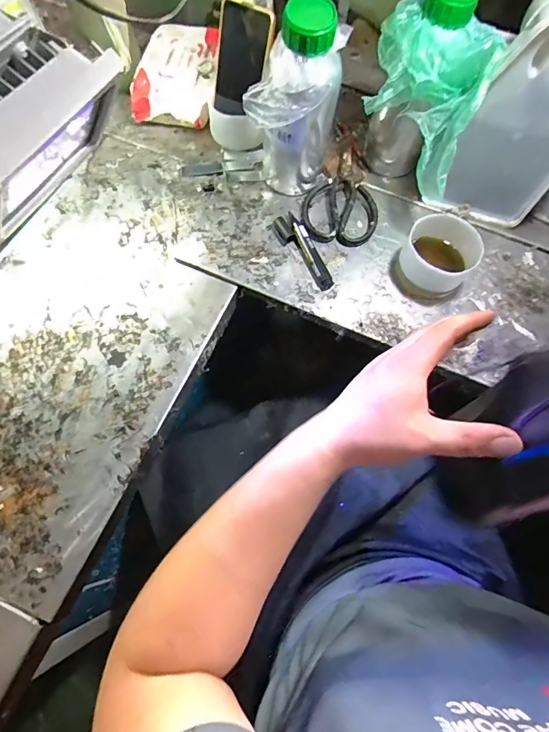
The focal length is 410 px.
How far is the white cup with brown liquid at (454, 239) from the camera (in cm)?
52.4
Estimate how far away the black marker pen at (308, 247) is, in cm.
55.0
